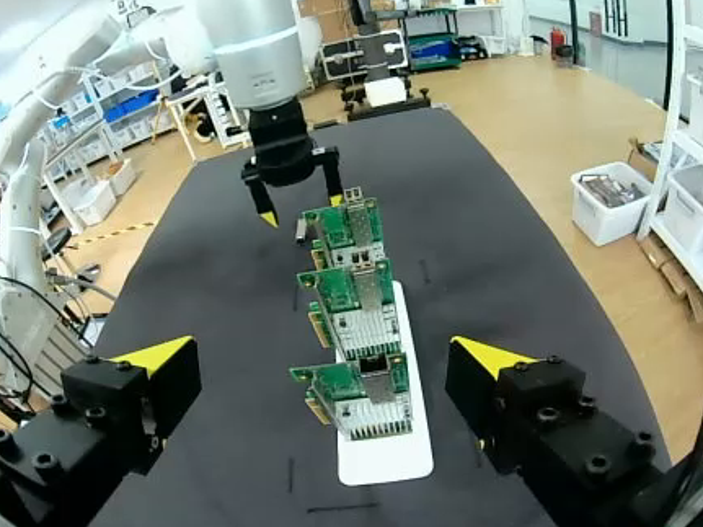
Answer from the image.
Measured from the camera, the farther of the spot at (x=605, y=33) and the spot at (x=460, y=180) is the spot at (x=605, y=33).
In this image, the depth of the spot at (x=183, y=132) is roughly 253 centimetres.
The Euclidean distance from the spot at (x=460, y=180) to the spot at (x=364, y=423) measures 43 centimetres.
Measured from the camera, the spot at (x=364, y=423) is 23 centimetres away.
